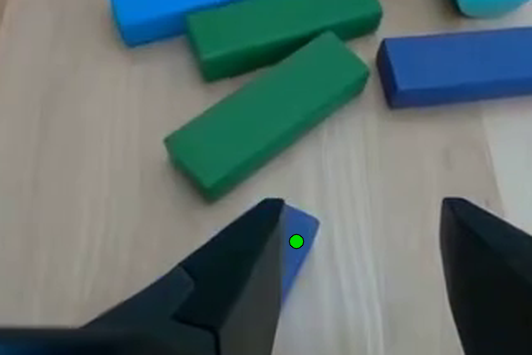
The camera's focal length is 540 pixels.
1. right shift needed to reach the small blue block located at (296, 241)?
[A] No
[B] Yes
[A] No
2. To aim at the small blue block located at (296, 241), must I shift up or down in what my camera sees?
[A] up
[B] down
[B] down
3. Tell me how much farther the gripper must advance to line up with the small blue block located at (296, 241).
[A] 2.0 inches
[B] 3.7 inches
[A] 2.0 inches
